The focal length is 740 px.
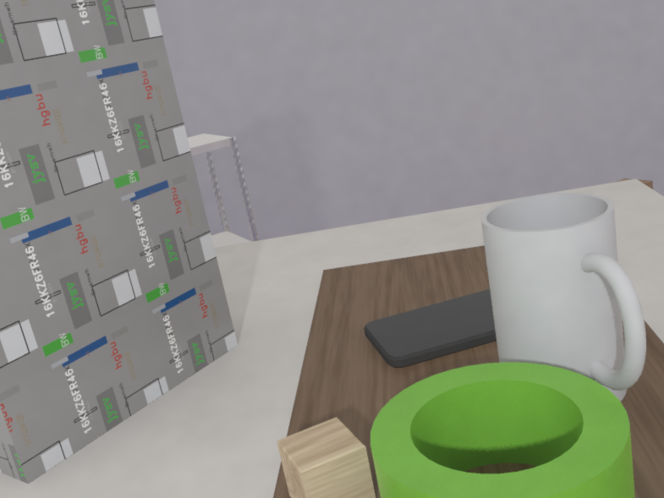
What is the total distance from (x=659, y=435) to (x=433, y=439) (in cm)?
11.8

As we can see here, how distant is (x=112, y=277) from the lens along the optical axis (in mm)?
492

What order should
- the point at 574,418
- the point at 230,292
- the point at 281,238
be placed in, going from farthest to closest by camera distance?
the point at 281,238, the point at 230,292, the point at 574,418

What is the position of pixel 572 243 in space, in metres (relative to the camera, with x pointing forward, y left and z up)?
(0.377, -0.122, 0.003)

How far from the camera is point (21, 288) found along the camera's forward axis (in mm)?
441

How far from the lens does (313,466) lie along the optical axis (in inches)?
13.76

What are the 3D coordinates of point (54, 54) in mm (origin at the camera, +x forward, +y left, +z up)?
(452, 170, 119)

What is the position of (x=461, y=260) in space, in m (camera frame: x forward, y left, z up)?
(0.677, -0.118, -0.011)

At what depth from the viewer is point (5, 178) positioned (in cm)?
43.0

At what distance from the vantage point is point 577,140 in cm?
260.6

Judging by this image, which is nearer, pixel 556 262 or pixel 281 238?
pixel 556 262

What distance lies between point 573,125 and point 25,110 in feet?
7.908

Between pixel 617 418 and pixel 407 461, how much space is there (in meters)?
0.092

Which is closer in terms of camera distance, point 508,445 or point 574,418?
point 574,418

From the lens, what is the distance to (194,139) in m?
1.740

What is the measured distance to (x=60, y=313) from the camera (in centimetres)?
46.2

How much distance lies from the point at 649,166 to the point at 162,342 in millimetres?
2407

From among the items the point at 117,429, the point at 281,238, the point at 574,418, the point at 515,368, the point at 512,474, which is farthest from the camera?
the point at 281,238

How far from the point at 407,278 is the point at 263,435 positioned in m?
0.248

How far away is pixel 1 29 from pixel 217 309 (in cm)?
24.8

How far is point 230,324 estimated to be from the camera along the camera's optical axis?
1.910ft

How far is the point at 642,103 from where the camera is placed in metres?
2.510
